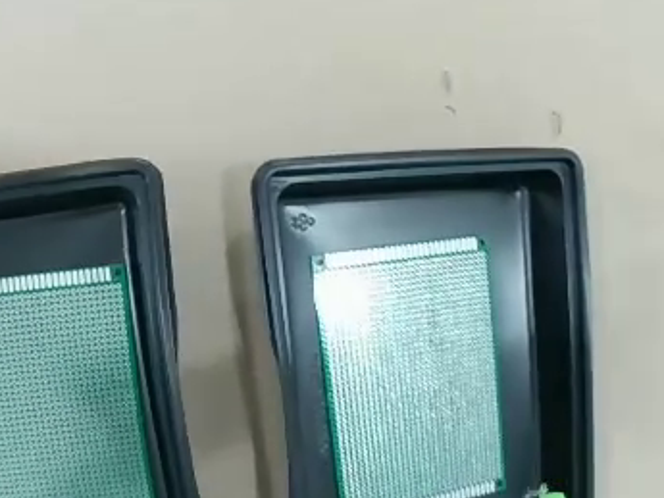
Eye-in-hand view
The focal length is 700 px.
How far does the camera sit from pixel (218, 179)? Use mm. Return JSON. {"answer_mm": 273}
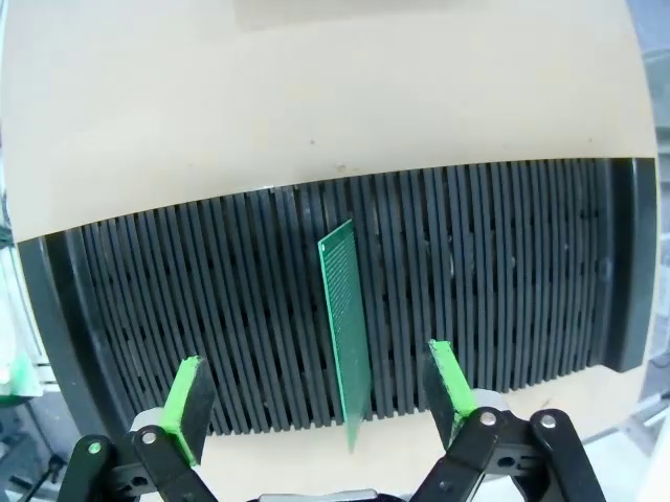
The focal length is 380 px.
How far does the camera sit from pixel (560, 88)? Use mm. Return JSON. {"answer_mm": 243}
